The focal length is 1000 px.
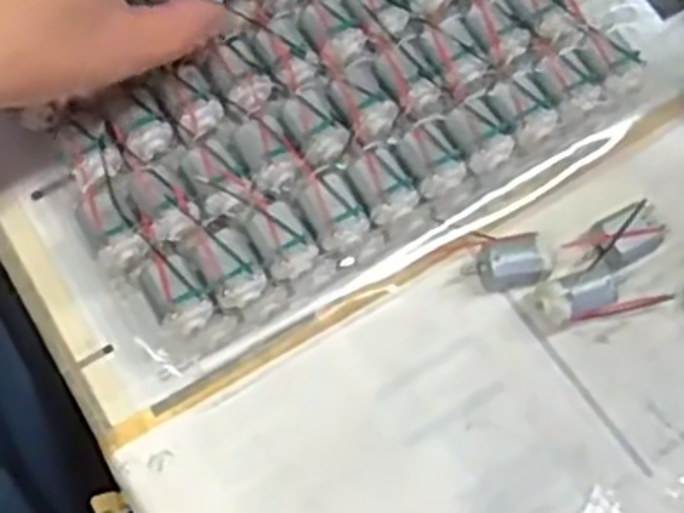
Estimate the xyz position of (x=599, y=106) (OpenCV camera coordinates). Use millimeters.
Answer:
(102, -61, 410)

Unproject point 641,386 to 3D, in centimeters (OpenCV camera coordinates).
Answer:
(11.1, 4.8, 39.0)

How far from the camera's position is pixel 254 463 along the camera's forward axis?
37.0 cm

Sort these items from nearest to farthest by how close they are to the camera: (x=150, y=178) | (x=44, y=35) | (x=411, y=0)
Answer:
1. (x=44, y=35)
2. (x=150, y=178)
3. (x=411, y=0)

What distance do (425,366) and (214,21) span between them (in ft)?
0.495

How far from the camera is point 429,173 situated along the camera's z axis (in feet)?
1.256

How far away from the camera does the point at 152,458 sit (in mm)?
367

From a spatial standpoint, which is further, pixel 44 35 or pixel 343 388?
pixel 343 388

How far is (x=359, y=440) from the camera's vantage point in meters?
0.372

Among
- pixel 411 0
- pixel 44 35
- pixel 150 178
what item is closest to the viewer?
pixel 44 35

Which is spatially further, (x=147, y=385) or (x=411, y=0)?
(x=411, y=0)

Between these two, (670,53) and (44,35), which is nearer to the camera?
(44,35)

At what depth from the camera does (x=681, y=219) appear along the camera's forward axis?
41.9 centimetres

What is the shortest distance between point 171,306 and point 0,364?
200mm

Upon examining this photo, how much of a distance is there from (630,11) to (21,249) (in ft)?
0.939

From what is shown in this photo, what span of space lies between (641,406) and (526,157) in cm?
10.5

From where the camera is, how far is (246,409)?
1.238ft

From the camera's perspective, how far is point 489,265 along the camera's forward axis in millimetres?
390

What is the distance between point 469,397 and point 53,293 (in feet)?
0.541

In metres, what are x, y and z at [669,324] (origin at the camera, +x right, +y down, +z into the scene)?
(0.125, 0.025, 0.401)

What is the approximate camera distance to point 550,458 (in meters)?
0.377

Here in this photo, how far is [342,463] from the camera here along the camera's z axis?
369 millimetres

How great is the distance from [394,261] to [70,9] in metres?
0.162
